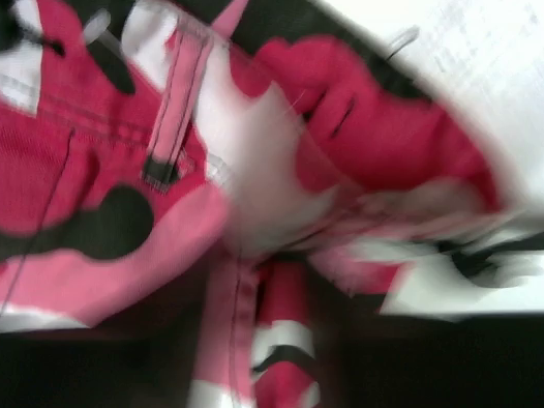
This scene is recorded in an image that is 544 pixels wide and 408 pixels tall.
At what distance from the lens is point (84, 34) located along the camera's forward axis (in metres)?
0.11

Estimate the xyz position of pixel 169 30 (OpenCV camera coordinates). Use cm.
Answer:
(-2.8, -4.7, 10.8)

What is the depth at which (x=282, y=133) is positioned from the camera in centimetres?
11.9

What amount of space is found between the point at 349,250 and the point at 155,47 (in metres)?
0.09

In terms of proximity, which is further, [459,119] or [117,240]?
[117,240]

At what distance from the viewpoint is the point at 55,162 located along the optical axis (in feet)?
0.43

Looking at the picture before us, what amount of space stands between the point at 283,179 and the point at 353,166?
0.02 meters

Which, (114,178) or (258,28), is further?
(114,178)

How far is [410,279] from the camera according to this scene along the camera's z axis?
0.503 feet

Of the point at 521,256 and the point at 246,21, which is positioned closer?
the point at 246,21

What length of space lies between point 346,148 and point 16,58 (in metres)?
0.10

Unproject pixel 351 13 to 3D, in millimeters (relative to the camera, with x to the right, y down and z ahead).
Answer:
(21, -50, 105)

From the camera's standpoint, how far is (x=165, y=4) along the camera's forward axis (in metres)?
0.10

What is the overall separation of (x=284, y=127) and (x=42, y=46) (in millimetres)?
72

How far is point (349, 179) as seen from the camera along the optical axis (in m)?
0.13

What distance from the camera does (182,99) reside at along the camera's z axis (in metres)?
0.12

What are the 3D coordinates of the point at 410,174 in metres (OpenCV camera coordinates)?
(0.042, -0.009, 0.124)

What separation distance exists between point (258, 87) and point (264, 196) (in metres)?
0.03

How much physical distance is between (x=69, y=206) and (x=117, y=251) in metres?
0.02

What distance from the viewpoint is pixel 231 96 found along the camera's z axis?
11.5 cm

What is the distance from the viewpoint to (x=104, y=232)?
0.468 ft
